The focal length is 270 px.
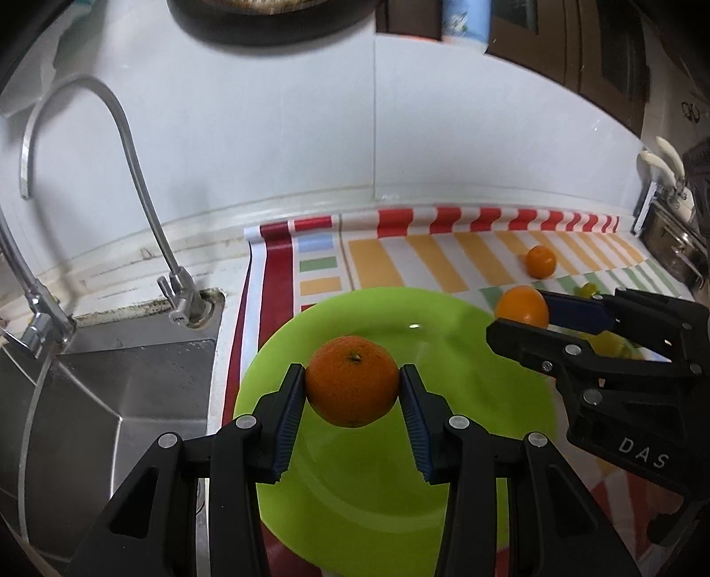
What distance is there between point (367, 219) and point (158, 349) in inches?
10.85

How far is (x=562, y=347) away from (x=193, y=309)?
0.300 m

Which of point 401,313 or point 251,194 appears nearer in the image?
point 401,313

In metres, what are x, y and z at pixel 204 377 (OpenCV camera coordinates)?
(-0.135, 0.069, 0.216)

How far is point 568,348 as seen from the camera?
0.079 metres

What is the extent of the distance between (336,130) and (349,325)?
0.203 m

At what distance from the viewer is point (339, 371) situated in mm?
100

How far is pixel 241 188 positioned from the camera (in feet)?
0.895

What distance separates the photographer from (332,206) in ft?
0.995

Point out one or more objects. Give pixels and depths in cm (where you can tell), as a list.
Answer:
- bright green plate (466, 391): 17.8 cm
- steel sink (111, 391)

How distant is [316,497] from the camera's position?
0.126 metres

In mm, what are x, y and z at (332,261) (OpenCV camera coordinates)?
(-22, -45, 299)

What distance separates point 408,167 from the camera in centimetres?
29.2

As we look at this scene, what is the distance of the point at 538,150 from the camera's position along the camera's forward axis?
0.926ft

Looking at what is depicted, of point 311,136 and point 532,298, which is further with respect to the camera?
point 311,136

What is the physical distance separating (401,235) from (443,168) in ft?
0.339

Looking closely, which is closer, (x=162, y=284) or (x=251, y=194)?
(x=162, y=284)

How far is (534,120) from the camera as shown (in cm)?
24.8
